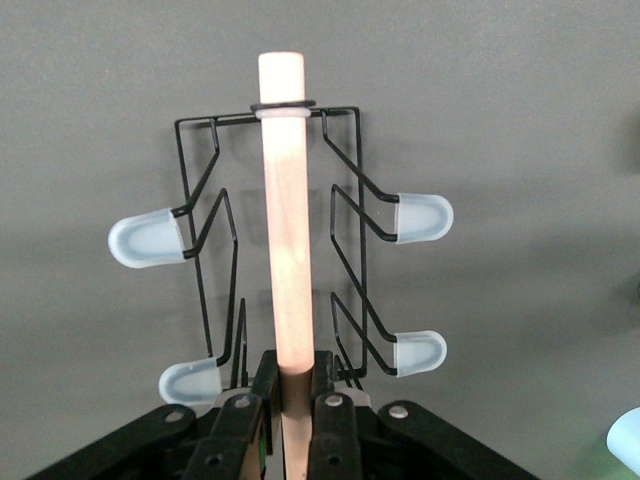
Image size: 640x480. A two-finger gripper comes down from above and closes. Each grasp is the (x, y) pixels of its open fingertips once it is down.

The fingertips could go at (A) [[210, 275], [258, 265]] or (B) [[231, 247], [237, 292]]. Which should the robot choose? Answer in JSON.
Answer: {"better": "A", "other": "too_narrow"}

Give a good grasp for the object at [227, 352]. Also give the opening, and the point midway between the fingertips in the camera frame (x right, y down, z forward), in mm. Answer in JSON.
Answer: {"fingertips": [[217, 271], [251, 268]], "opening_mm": 29, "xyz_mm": [-74, 21, 323]}

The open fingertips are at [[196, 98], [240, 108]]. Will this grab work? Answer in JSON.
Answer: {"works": false, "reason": "slips"}

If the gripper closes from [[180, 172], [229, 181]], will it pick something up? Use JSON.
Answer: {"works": true}

